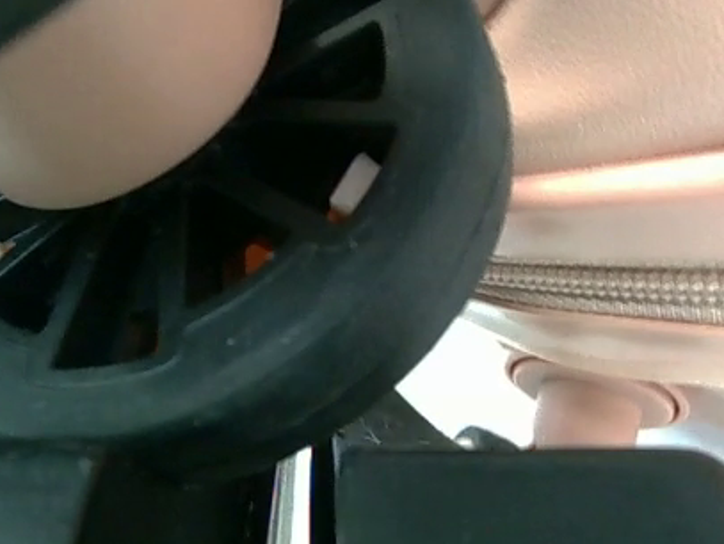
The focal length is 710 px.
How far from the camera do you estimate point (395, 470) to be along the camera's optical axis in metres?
0.034

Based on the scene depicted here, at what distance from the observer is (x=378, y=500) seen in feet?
0.108

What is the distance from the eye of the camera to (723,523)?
0.108ft

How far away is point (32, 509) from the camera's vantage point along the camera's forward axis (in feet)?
0.106

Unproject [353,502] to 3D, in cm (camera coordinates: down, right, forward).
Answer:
(1.1, 0.0, 3.3)

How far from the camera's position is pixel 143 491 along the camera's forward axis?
0.130 feet

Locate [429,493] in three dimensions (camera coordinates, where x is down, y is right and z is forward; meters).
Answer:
(0.010, 0.003, 0.033)

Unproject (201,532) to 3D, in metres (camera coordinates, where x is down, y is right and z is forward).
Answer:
(0.018, -0.011, 0.049)

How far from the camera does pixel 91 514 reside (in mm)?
32

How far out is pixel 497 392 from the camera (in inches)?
9.65

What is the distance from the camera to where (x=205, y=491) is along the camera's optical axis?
42mm

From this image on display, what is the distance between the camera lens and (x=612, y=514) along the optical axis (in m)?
0.033
